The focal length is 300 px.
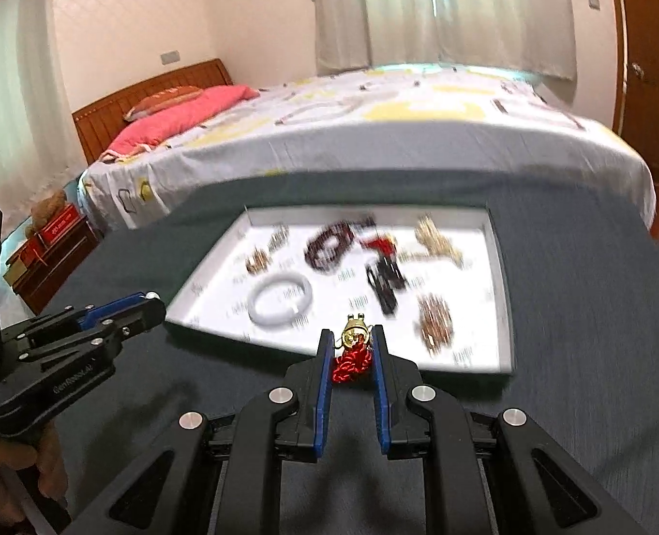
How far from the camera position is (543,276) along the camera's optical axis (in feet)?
0.823

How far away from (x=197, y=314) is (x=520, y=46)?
1.939m

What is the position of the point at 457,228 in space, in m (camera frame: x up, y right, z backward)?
(0.046, 0.150, -0.324)

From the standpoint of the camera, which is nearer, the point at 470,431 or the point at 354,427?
the point at 470,431

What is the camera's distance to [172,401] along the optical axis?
22.9 centimetres

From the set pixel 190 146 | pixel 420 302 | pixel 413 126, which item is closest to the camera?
pixel 420 302

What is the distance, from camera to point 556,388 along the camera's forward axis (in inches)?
6.48

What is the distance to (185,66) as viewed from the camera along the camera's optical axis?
1.582 m

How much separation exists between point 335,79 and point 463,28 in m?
0.829

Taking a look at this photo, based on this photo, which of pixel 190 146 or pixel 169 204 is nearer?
pixel 190 146

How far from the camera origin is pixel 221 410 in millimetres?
217

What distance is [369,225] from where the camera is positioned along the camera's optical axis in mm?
360

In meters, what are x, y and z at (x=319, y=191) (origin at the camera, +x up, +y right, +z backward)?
(0.131, -0.019, -0.502)

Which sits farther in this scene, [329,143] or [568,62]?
[568,62]

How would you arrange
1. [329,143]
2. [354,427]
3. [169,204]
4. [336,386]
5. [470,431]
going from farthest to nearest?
[169,204] > [329,143] > [336,386] > [354,427] > [470,431]

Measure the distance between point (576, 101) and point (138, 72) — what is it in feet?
9.162

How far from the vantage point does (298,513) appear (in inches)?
5.73

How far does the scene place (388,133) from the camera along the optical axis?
0.507m

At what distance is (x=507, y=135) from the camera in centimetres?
41.5

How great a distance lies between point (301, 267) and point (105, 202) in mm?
1164

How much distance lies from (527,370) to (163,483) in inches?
9.45

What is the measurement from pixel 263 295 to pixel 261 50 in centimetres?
218.2

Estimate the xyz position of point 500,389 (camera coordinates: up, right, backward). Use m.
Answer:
(-0.089, 0.122, -0.175)
